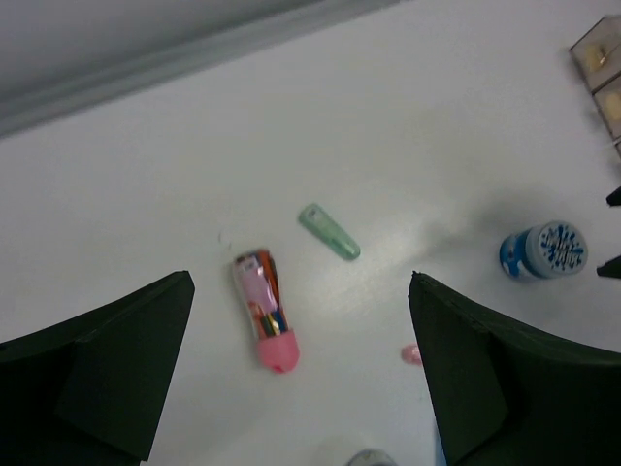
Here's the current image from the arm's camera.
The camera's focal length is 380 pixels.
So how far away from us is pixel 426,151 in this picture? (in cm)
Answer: Depth: 50.7 cm.
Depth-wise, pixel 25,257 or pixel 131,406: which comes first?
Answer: Pixel 131,406 is nearer the lens.
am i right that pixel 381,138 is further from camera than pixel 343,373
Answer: Yes.
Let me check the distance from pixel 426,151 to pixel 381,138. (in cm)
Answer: ~6.3 cm
